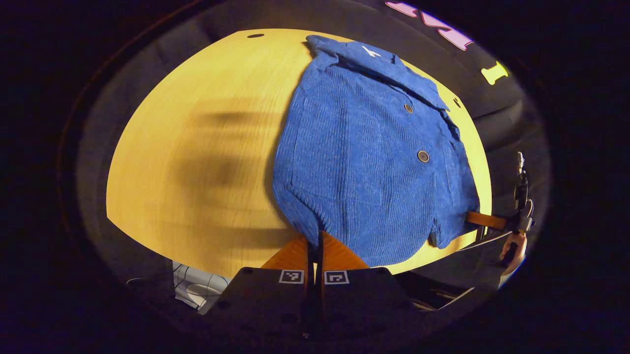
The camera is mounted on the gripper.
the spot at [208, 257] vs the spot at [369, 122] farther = spot at [369, 122]
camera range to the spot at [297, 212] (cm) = 14.7
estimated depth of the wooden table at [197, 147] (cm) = 15.2
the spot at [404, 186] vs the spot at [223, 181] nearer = spot at [223, 181]
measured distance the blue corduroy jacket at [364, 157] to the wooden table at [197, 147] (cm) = 21.2
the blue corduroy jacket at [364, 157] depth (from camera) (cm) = 18.6
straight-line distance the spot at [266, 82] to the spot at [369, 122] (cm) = 17.1
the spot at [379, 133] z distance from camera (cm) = 20.2
